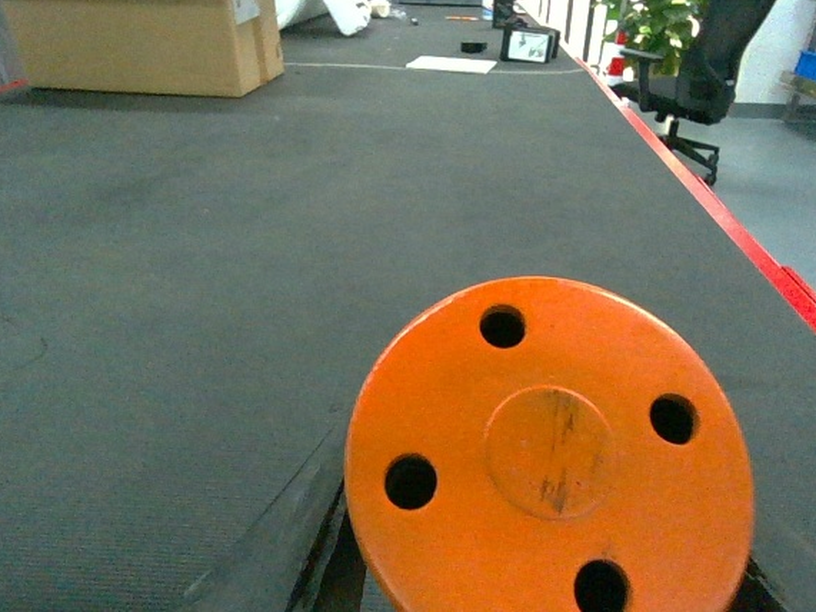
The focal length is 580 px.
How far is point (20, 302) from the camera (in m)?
0.513
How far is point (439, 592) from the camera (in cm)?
6.2
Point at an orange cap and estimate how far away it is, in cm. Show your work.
Position in the image: (552, 448)
Edge pixels: (347, 444), (743, 444)
Apparent size = 743 - 347 = 396 px
Real size: about 4.6 cm
Depth = focal length * real size / apparent size = 580 * 4.6 / 396 = 6.7 cm
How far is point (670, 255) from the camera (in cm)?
63.4
